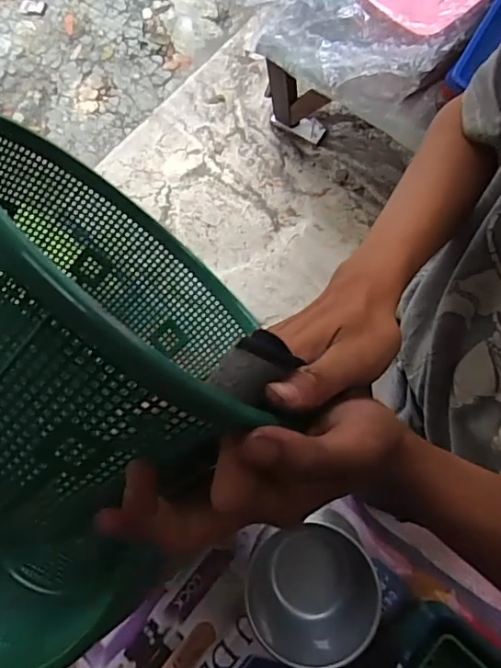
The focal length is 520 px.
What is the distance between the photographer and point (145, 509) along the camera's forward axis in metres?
0.241

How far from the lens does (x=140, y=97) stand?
167.2 cm

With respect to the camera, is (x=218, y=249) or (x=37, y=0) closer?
(x=218, y=249)

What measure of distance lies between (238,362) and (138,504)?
0.259ft

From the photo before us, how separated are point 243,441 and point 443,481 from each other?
0.546 feet

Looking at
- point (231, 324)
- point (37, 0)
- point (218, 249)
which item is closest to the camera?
point (231, 324)

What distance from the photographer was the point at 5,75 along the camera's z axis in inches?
67.99

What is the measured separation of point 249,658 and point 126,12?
1.912 meters

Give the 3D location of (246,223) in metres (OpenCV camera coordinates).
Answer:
(-0.012, -0.342, 1.566)

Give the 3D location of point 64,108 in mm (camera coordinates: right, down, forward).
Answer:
(-629, -763, 1685)

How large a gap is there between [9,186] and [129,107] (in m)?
1.494

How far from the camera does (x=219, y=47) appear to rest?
1.675 metres

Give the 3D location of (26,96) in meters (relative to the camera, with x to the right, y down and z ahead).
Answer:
(-0.776, -0.821, 1.717)

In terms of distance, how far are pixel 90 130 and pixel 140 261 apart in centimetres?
145.3

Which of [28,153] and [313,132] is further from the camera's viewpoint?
[313,132]

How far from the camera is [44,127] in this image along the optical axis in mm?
1676

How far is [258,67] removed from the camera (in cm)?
166.1

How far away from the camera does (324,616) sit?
834 millimetres

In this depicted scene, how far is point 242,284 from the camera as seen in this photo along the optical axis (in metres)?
1.507

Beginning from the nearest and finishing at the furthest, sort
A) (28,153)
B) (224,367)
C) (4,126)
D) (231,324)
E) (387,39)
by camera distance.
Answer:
(224,367), (4,126), (28,153), (231,324), (387,39)

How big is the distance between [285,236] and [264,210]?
10.9 centimetres

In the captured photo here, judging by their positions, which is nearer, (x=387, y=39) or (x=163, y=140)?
(x=387, y=39)

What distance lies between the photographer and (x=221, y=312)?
0.420 meters
